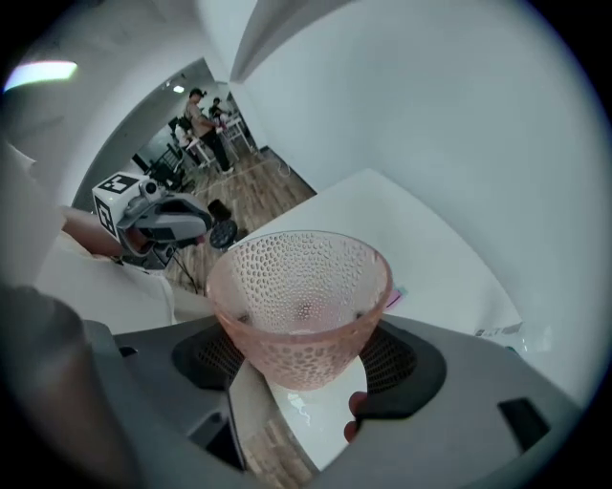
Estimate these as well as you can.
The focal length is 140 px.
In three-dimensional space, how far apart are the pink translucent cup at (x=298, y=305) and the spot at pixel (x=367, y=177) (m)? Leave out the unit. 0.523
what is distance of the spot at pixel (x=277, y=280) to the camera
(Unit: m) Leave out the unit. 0.100
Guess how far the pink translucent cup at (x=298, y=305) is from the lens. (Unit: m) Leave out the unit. 0.107
